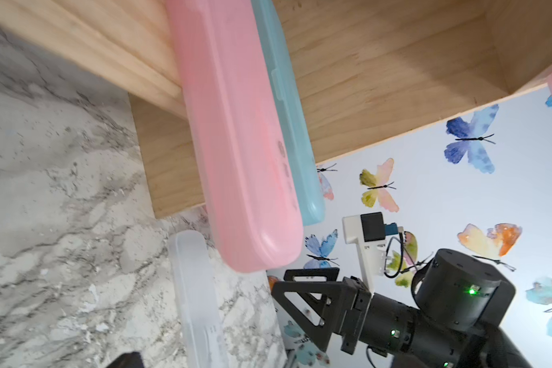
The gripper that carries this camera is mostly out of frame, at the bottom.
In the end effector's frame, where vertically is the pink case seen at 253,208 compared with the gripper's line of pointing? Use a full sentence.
The up/down offset of the pink case seen at 253,208 from the tool axis, in the end effector's frame, is 4.4 cm up.

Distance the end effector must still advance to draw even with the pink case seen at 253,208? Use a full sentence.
The forward distance from the fingertips along the gripper's pointing direction to the pink case seen at 253,208 is 3.0 cm.

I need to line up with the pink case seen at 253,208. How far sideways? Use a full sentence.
Laterally, the pink case seen at 253,208 lies away from the gripper tips by 0.5 cm to the left.

